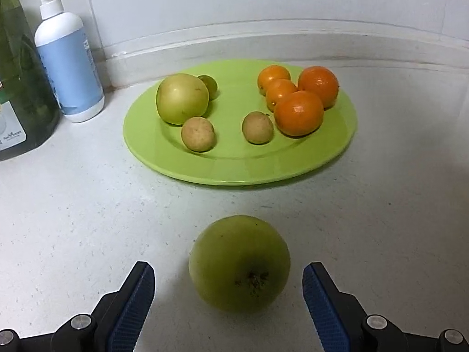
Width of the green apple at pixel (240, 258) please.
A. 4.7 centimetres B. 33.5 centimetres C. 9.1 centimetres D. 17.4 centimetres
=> A
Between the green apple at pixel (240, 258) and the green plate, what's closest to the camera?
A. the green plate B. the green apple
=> B
